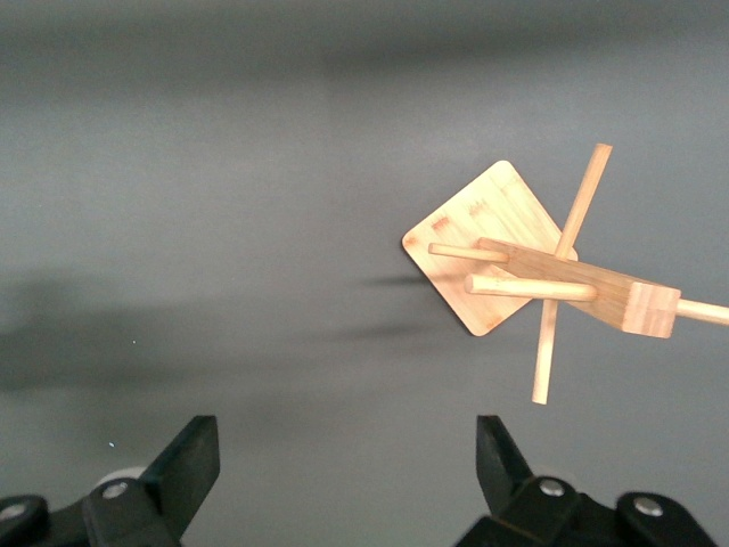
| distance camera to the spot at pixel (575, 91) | 20.4 inches |
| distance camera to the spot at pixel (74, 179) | 21.6 inches |
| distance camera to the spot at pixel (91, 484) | 23.8 inches |
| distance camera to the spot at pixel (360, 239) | 21.6 inches |
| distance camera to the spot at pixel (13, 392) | 23.2 inches |
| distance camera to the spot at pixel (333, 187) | 21.3 inches |
